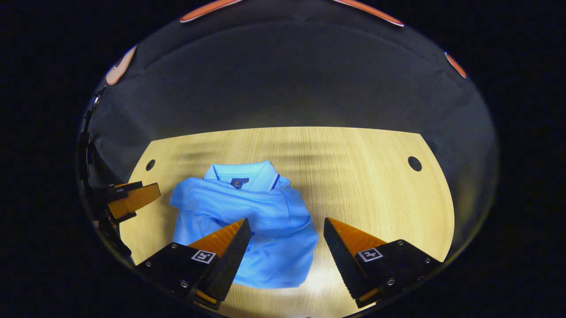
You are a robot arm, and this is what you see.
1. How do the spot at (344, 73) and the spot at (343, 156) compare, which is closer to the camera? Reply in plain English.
I'd say the spot at (344, 73).
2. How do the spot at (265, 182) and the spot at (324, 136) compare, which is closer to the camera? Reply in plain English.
I'd say the spot at (265, 182).
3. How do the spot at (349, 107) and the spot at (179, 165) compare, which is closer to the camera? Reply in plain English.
I'd say the spot at (349, 107).
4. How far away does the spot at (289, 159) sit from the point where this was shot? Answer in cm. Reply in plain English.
I'd estimate 33.8 centimetres.
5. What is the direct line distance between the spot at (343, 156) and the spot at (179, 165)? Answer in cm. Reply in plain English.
About 49.5 centimetres apart.
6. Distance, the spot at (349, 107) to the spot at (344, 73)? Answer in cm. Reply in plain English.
Somewhere around 11.2 centimetres.
